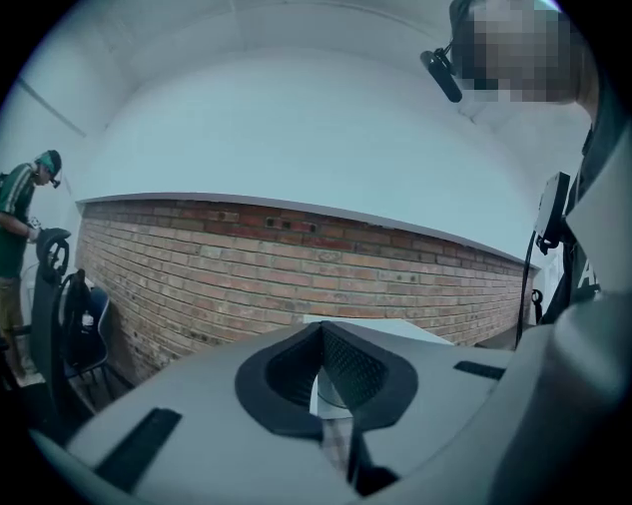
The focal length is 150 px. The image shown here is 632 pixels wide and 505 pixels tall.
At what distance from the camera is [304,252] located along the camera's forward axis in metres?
0.66

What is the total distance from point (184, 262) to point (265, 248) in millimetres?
428

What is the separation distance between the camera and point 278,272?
63.7cm

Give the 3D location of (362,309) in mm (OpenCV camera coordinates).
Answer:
(214, 263, 648)

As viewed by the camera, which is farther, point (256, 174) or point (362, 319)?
point (362, 319)

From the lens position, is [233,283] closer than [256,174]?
No

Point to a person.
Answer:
[15,229]

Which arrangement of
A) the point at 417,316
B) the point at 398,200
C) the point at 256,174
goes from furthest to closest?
1. the point at 417,316
2. the point at 398,200
3. the point at 256,174

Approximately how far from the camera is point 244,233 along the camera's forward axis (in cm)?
64.4

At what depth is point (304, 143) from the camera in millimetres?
569

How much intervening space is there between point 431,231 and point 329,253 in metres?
0.50

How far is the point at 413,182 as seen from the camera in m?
0.61

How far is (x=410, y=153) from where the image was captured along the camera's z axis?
24.83 inches

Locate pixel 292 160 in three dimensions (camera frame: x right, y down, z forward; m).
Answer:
(-0.098, -0.377, 0.553)

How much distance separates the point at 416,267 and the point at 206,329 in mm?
1086

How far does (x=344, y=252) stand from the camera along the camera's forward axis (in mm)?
674

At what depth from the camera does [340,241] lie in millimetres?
679

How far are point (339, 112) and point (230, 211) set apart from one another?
30.08 inches
